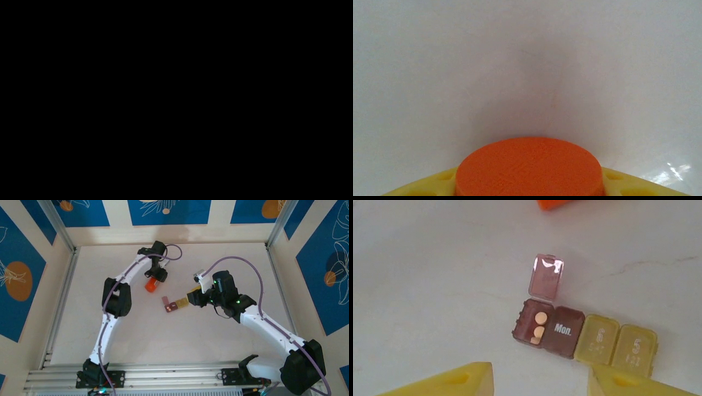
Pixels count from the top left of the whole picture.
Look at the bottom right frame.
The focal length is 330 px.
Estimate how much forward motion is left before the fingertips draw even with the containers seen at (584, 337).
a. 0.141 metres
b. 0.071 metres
a. 0.141 metres
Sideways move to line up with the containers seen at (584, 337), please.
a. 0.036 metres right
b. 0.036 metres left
a. 0.036 metres right
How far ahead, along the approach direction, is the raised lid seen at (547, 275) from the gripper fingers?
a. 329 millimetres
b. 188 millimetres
b. 188 millimetres
